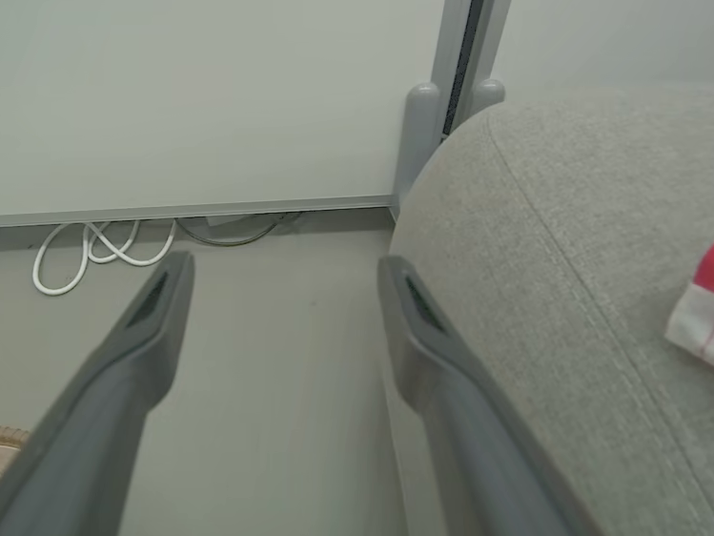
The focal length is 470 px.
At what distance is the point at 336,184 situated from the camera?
639 millimetres

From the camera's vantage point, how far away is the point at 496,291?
227 mm

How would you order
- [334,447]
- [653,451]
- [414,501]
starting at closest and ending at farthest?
[653,451] < [414,501] < [334,447]

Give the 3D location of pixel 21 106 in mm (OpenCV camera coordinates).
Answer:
(-385, -186, 473)

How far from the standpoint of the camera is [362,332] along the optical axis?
0.591 metres

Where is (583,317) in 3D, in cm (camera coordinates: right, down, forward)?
(8.5, 1.8, 18.9)

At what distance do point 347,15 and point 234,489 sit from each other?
49.5 cm

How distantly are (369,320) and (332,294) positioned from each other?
6.5 cm

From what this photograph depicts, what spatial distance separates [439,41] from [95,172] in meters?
0.447

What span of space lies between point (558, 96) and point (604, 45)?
342 mm

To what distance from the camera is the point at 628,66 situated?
59.1cm

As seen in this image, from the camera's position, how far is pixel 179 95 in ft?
1.656

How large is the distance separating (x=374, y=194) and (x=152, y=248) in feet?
1.101

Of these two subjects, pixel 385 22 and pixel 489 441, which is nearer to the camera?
pixel 489 441

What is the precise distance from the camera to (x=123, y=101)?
0.495 meters

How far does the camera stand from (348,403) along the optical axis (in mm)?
520

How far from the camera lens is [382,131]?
1.947ft

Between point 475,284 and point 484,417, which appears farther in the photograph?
point 475,284

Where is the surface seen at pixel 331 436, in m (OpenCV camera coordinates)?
(-0.028, 0.173, 0.490)

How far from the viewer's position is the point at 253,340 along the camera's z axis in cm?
56.4

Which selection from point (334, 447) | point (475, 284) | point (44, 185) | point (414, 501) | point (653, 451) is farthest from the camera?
point (44, 185)

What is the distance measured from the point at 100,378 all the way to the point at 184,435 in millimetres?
452

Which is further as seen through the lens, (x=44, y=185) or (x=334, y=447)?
(x=44, y=185)
